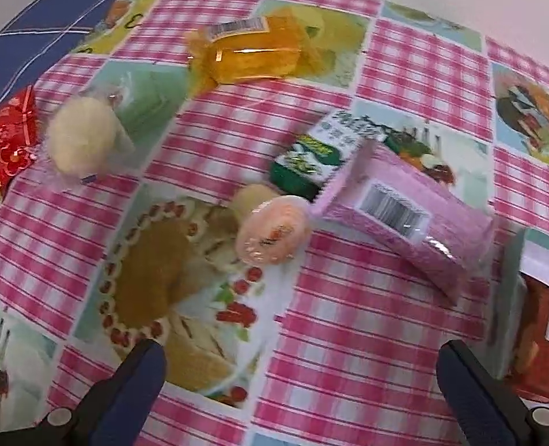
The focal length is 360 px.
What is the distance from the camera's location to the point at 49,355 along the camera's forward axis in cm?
18.2

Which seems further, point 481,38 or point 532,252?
point 481,38

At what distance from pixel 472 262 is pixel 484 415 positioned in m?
0.13

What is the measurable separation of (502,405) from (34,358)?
0.812ft

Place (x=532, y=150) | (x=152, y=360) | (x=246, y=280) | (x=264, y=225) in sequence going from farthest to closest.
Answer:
(x=532, y=150) → (x=246, y=280) → (x=264, y=225) → (x=152, y=360)

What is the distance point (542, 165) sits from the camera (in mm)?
244

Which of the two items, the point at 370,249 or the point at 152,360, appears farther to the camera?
the point at 370,249

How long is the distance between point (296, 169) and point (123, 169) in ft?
0.43

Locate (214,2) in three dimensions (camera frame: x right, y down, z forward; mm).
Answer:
(-70, -246, 336)

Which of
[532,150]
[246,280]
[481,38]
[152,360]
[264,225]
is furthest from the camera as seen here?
[481,38]

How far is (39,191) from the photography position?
237 millimetres

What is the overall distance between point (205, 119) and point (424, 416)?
0.832 ft

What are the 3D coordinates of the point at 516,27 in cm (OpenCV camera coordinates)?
(26.8, -23.0, 28.8)

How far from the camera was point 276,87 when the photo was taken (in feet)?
0.91

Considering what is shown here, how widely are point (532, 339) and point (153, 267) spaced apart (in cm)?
23.2

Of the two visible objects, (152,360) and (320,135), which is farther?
(320,135)

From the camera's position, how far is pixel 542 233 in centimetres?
18.2

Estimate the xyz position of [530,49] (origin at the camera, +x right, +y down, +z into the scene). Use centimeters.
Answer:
(29.5, -21.2, 29.9)

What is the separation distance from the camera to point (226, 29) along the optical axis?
0.24 metres

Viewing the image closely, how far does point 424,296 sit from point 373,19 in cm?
28.1

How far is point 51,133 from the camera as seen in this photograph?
20.6 cm

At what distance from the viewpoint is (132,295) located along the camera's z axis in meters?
0.20

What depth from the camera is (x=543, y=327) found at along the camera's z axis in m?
0.16
